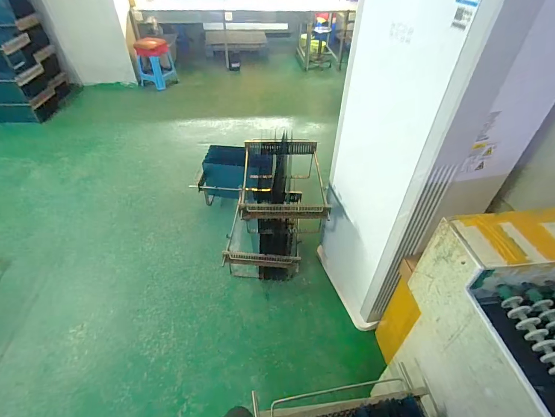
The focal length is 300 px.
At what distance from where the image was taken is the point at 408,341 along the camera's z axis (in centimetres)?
88.1

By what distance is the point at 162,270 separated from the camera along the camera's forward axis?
5.945 ft

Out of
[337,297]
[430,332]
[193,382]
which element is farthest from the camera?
[337,297]

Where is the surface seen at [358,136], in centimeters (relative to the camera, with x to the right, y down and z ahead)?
(32.5, -28.9, 122.7)

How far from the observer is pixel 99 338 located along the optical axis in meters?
1.531

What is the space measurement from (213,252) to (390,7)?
1501 millimetres

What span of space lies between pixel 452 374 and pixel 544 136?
832 millimetres

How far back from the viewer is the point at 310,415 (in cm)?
68.5

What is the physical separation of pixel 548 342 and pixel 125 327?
1.678 meters

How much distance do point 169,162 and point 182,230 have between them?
79.9 centimetres

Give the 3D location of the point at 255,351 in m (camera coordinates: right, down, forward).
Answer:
(-0.110, 0.701, 1.491)

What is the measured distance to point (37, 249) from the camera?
1901 millimetres

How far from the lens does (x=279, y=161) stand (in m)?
1.814

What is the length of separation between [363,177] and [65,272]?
1.758 m

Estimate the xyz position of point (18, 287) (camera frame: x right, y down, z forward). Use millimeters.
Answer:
(-1432, 438, 1680)

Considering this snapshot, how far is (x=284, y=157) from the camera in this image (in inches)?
71.03

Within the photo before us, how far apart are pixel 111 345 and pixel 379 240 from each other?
1377 mm

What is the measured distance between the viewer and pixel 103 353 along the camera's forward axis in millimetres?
1475

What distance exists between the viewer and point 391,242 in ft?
3.874

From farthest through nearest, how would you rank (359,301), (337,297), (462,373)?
(337,297)
(359,301)
(462,373)

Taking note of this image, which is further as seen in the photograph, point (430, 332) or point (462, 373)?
point (430, 332)

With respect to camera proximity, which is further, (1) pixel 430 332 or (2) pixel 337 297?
(2) pixel 337 297

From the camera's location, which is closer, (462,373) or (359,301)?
(462,373)
